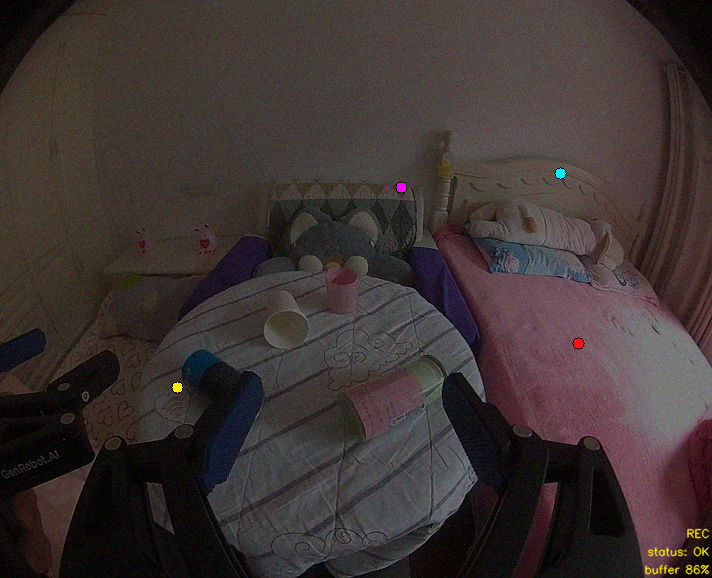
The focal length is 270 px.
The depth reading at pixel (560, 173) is 1061 millimetres.
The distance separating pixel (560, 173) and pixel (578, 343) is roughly 1038 millimetres.
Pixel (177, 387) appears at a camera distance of 355 millimetres.
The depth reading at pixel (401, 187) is 1216 millimetres.
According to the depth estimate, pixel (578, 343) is 666 millimetres from the camera.
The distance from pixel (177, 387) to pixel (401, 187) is 1222 millimetres.
